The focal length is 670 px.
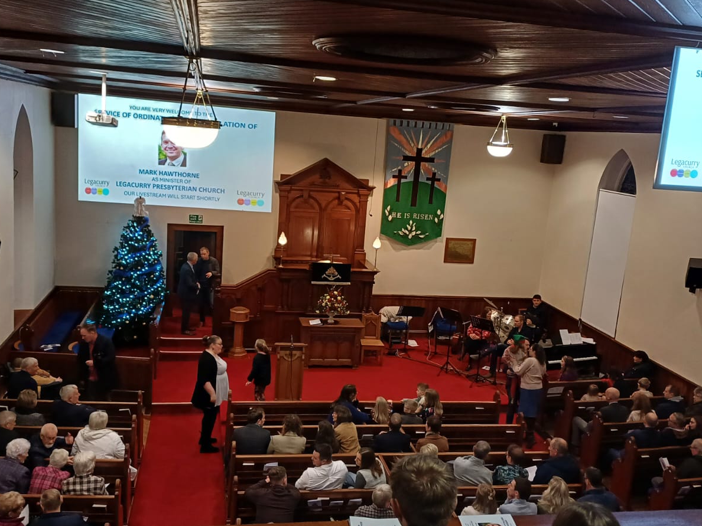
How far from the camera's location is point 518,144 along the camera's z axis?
511 inches

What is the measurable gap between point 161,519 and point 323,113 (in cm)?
736

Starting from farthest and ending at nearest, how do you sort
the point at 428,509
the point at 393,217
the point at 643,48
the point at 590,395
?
the point at 393,217
the point at 590,395
the point at 643,48
the point at 428,509

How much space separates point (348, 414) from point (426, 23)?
14.5 feet

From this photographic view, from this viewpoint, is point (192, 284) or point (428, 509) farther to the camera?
point (192, 284)

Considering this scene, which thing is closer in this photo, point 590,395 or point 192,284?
point 590,395

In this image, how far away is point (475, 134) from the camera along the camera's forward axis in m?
12.7

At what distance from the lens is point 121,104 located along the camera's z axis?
10170 millimetres

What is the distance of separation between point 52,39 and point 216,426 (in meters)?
5.47

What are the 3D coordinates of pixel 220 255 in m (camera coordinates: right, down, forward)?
(-2.36, -0.13, 12.01)

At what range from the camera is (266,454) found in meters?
6.19

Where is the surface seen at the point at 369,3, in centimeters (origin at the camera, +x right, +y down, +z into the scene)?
(7, -104, 269)

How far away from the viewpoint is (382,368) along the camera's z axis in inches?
437

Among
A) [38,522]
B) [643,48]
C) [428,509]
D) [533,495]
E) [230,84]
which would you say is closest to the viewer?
[428,509]

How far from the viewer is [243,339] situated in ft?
37.7

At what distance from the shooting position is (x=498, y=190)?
13062mm

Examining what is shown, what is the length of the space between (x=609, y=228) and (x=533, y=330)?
2146mm

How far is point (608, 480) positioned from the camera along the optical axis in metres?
7.37

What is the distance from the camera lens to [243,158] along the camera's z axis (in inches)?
436

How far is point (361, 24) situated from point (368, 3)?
0.53m

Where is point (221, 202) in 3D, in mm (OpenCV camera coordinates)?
(-2172, -1018, 11169)

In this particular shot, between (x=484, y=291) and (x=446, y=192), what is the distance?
2184 mm

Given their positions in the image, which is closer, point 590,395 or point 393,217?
point 590,395
